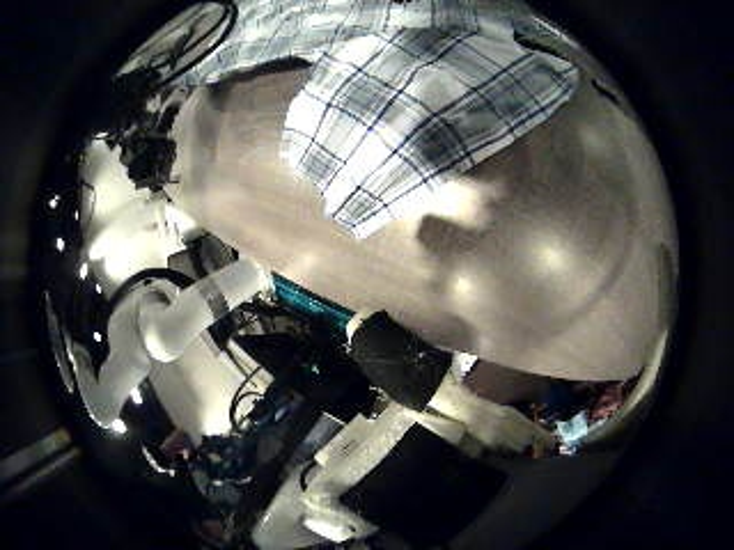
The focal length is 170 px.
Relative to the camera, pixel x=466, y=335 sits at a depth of 147 mm.
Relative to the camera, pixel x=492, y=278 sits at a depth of 115 mm.
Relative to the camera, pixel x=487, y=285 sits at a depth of 118 mm.
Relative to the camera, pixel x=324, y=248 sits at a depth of 173 mm.
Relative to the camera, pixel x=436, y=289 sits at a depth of 140 mm.
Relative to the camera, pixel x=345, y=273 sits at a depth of 176 mm.
